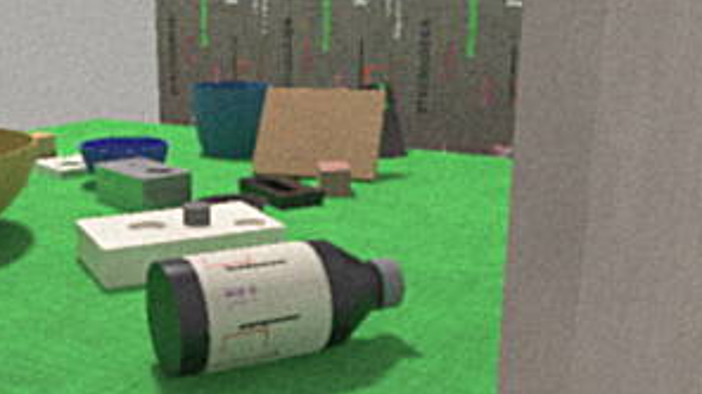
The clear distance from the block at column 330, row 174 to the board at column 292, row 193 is 13 millimeters.
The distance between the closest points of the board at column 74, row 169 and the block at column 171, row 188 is 103 millimeters.
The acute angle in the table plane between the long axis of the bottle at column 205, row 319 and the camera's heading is 60 degrees.
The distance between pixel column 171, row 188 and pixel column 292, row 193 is 112 millimeters.
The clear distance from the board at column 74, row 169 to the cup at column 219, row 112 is 132 millimeters.
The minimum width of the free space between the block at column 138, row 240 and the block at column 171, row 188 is 91 millimeters.
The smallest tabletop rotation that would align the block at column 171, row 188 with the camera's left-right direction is 46 degrees.
